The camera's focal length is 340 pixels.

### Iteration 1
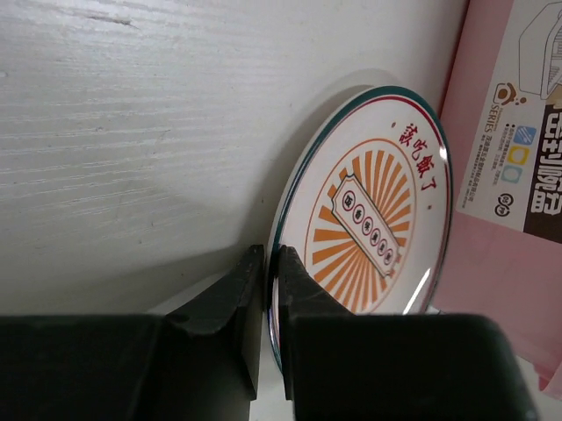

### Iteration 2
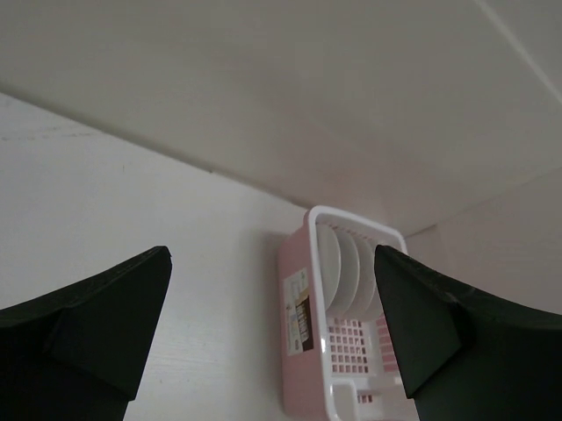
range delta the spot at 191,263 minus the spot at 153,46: 12.6 centimetres.
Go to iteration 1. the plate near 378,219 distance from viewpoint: 21.2 centimetres.
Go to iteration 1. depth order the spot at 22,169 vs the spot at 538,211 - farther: The spot at 538,211.
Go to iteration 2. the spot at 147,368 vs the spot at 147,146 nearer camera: The spot at 147,368.
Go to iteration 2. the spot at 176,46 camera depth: 51.2 centimetres.
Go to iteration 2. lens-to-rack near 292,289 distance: 67.5 centimetres.
